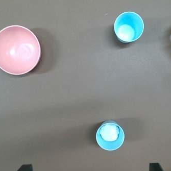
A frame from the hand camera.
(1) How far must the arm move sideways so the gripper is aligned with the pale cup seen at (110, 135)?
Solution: right by 3.3 centimeters
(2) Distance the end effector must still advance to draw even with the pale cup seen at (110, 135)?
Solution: 40.8 centimeters
